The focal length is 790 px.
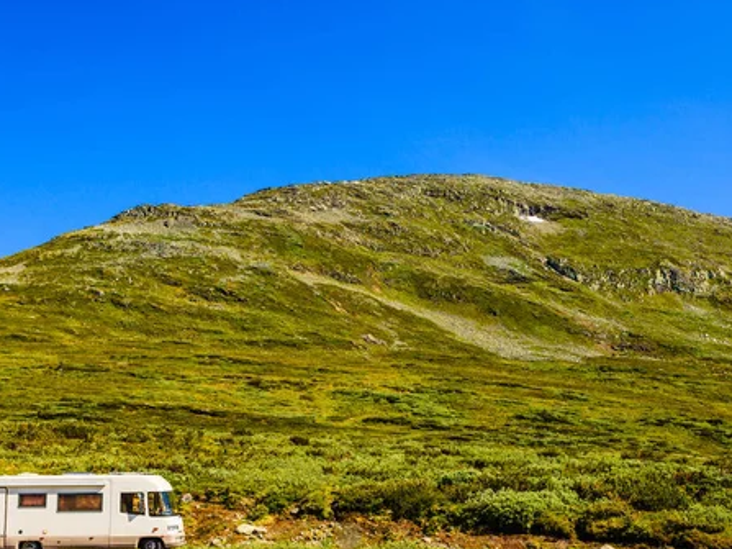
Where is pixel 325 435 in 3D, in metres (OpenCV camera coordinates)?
(-3.48, 13.65, 66.97)

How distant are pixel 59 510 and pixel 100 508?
5.14 ft

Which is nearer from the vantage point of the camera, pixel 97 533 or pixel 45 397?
pixel 97 533

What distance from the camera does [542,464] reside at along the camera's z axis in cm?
4826

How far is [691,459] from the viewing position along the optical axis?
5670cm

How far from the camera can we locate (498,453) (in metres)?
58.2

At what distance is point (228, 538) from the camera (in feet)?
111

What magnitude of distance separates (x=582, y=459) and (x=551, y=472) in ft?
34.8

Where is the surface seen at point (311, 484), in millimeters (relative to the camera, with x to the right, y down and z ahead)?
(-2691, 10443, 39204)

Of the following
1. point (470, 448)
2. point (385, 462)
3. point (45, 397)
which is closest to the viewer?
point (385, 462)

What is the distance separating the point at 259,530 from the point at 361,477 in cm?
980

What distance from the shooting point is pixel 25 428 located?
196 feet

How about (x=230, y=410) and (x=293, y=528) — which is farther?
(x=230, y=410)

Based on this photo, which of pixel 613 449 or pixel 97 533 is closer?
pixel 97 533

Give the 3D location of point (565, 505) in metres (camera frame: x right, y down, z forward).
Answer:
(8.88, 10.29, 35.25)

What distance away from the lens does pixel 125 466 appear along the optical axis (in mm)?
44379

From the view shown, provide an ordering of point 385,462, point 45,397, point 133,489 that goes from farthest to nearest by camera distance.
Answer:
point 45,397
point 385,462
point 133,489

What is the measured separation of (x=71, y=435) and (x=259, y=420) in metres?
19.7

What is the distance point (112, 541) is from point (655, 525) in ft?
72.2

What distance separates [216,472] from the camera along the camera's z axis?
42232mm

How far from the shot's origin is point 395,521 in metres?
35.2

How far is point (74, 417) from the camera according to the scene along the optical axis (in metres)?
68.1

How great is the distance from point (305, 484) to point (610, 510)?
14341 millimetres
